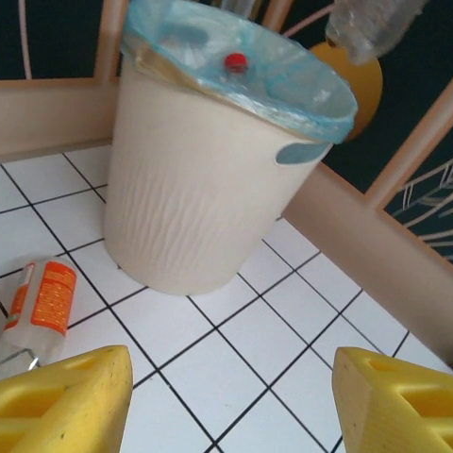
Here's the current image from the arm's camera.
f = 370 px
Suppose a grasp at the current spot misses the orange-labelled bottle at (41,297). Seen from the camera, which side of the empty grasp is the orange-labelled bottle at (41,297) on, left or right?
=> Left.
From the wrist camera's view, which side of the orange-labelled bottle at (41,297) faces toward the gripper: left or right?
=> Right.
